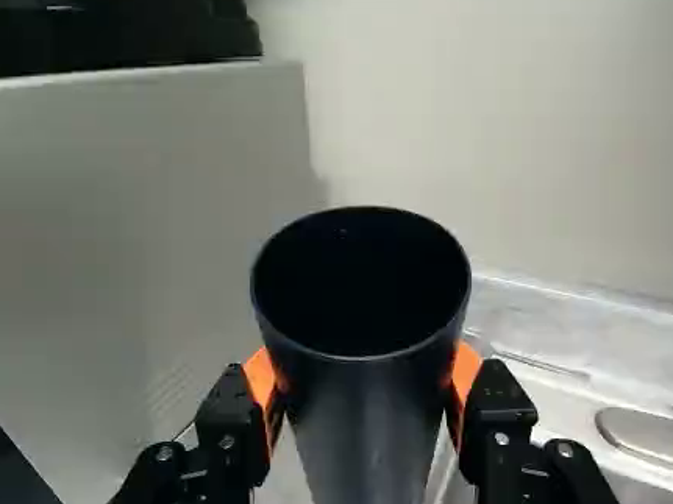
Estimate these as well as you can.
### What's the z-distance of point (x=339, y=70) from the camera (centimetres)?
Looks like 46.0 centimetres.

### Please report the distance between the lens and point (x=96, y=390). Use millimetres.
Maybe 270 millimetres.

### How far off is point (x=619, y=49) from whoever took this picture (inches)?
I'd estimate 12.6 inches.

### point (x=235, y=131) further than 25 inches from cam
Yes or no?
no

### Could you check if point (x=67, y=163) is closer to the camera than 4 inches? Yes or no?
no

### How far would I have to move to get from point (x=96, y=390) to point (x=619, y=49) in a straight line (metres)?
Close to 0.503 metres.

